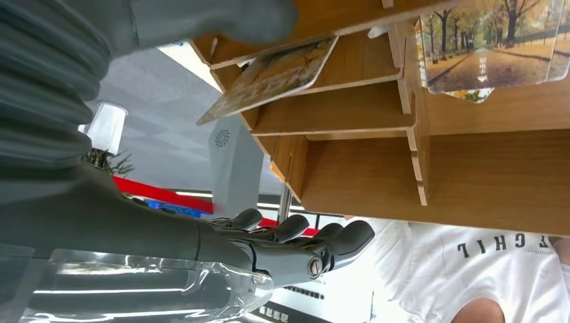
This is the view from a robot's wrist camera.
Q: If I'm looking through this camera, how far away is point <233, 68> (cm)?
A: 17.0 cm
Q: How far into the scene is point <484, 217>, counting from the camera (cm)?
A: 17.5 cm
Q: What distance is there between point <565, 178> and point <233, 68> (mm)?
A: 192 mm
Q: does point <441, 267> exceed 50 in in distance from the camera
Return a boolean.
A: False
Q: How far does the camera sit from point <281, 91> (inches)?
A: 4.0 in
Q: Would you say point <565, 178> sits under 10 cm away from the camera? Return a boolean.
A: False
